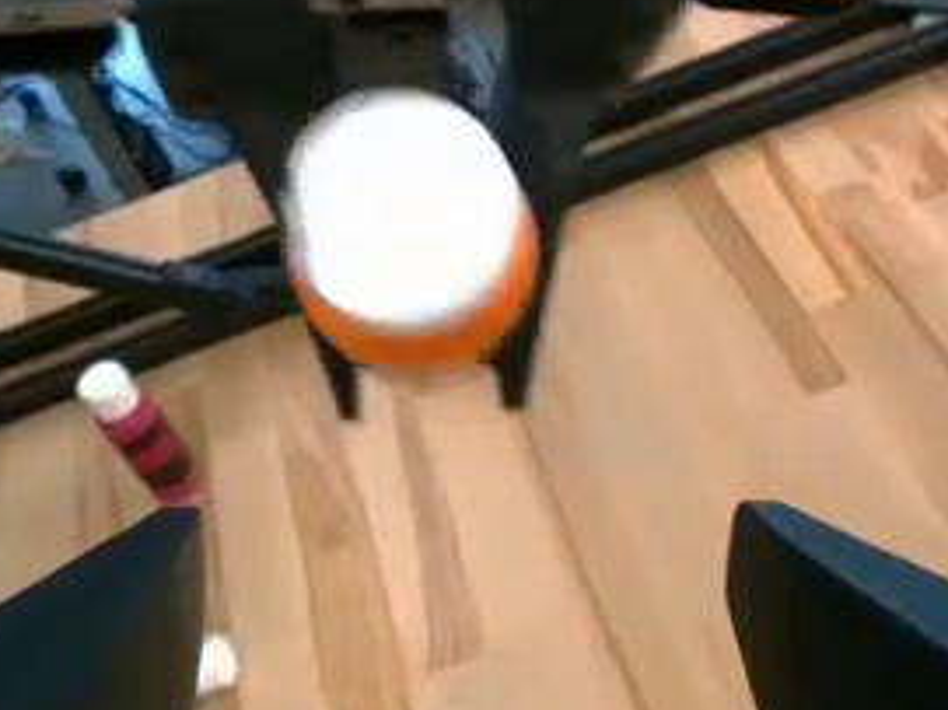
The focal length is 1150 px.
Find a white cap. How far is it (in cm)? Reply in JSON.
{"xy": [404, 204], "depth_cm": 12.8}
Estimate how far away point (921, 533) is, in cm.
52.4
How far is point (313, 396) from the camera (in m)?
0.70
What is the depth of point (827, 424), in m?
0.58
